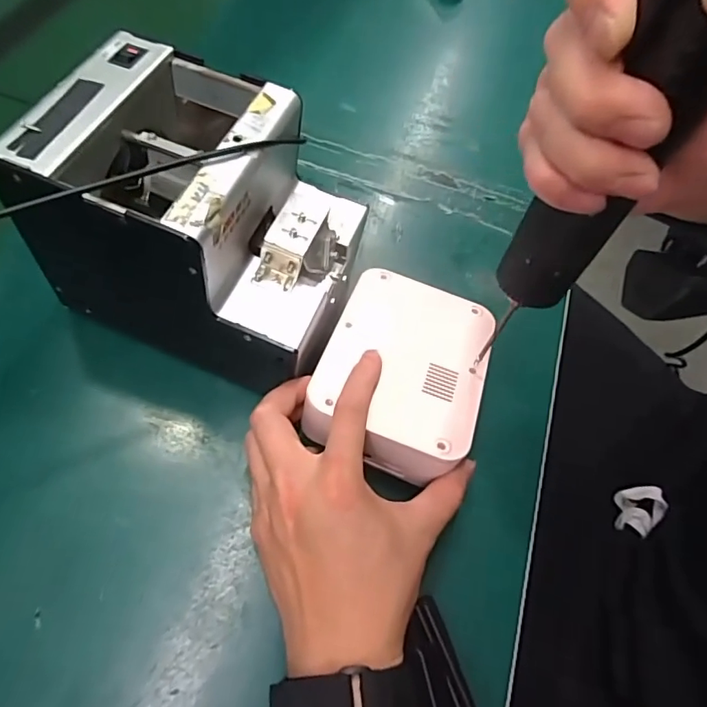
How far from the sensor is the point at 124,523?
0.999 ft

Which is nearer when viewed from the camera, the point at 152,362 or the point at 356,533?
the point at 356,533

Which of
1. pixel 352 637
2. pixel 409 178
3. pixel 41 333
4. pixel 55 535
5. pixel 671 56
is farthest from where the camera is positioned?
pixel 409 178

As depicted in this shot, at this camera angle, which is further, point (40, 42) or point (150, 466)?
point (40, 42)

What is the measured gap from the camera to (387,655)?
0.247m

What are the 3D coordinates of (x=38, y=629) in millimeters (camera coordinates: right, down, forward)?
(-172, 151, 273)

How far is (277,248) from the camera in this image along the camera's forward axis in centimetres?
29.3

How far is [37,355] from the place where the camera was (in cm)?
34.4

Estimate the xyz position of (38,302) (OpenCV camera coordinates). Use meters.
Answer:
(-0.229, -0.037, 0.352)

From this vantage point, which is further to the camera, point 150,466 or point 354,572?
point 150,466

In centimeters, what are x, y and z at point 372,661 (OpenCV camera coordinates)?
(0.7, 13.9, 24.1)

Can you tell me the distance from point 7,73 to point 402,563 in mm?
587

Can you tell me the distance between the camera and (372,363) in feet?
0.998

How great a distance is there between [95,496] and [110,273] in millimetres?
143

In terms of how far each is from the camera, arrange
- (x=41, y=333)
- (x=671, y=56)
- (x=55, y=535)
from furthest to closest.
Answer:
1. (x=41, y=333)
2. (x=55, y=535)
3. (x=671, y=56)

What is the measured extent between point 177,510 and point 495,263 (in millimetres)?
309

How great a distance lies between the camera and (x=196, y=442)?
0.333 meters

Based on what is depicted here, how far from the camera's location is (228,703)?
0.274m

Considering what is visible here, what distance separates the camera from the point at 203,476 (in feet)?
1.068

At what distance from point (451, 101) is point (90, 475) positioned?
1.598ft

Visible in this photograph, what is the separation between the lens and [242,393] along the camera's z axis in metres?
0.353

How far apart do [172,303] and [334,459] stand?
0.167 meters

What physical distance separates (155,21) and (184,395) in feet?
1.765
